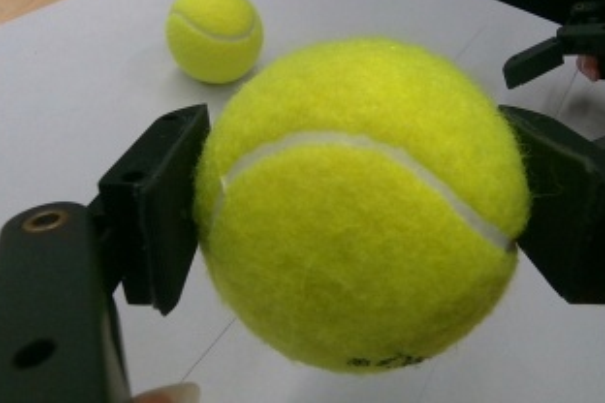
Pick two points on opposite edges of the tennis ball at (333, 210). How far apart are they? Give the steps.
True size ≈ 6.7 cm
Opposite edges: (200, 238), (522, 171)
Size in the image = √((522 - 200)² + (238 - 171)²) = 329 px
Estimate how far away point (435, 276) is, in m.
0.076
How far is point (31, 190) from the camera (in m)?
0.240
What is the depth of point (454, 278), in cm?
7.6
